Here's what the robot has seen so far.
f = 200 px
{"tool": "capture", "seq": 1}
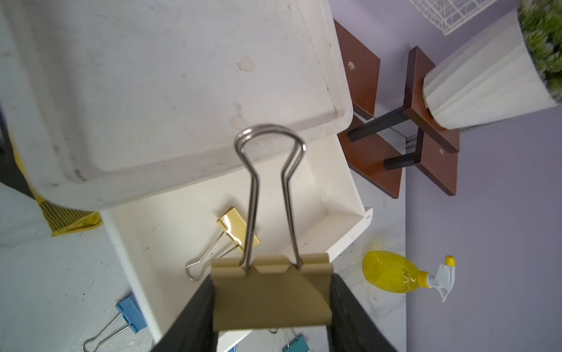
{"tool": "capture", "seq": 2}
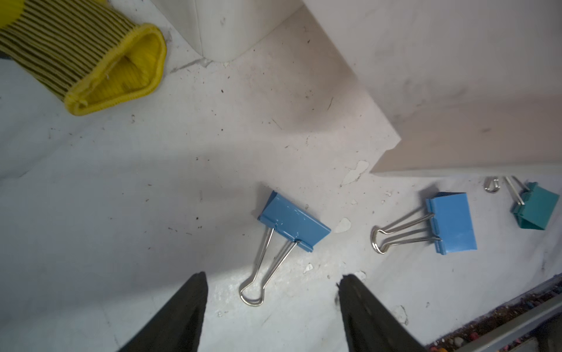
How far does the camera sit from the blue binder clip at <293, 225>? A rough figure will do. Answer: Approximately 154mm
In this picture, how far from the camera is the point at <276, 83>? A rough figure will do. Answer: Approximately 170mm
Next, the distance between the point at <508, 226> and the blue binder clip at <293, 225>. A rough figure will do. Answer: Approximately 279mm
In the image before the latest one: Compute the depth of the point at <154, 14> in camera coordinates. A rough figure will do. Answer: Approximately 159mm
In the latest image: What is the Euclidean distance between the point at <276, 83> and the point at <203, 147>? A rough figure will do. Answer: Approximately 80mm
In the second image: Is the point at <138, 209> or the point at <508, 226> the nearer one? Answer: The point at <138, 209>
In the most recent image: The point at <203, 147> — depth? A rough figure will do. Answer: Approximately 151mm
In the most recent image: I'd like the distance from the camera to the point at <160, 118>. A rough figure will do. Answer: Approximately 145mm
